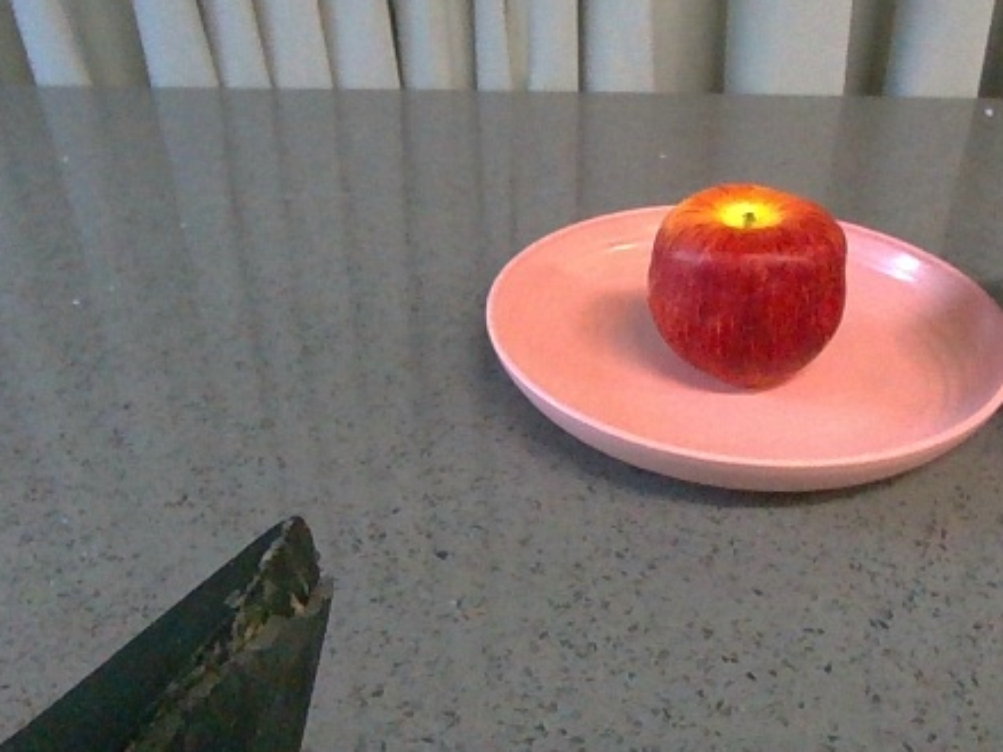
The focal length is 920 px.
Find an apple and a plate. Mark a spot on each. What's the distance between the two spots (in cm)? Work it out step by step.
Apple: pixel (745, 286), depth: about 30.4 cm
Plate: pixel (570, 337), depth: about 36.3 cm
Offset across the image: about 6.3 cm
Depth offset = 36.3 - 30.4 = 5.9 cm
Total distance = sqrt(offset across the image^2 + depth offset^2) = sqrt(6.3^2 + 5.9^2) = 8.6 cm
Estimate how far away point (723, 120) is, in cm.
65.8
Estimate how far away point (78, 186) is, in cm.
52.1
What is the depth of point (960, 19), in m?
0.692
